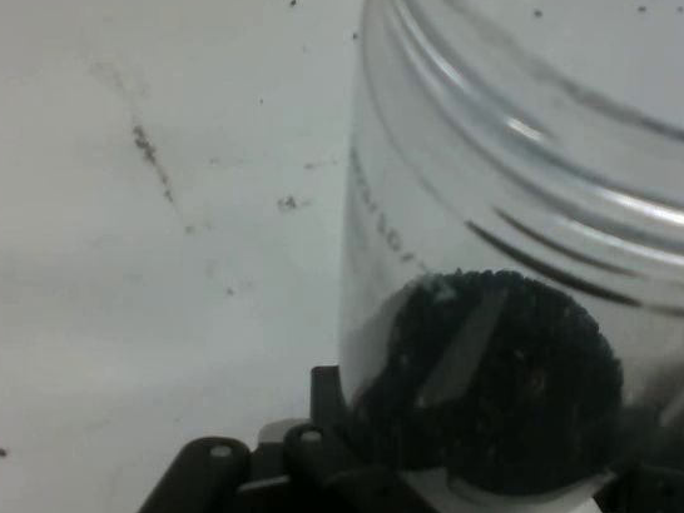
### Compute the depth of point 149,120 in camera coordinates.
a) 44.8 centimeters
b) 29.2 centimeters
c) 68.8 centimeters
b

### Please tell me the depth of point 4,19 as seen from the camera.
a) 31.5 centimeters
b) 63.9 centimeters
a

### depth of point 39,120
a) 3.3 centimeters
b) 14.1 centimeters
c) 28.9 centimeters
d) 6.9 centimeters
c

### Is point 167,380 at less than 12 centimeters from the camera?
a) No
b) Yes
a

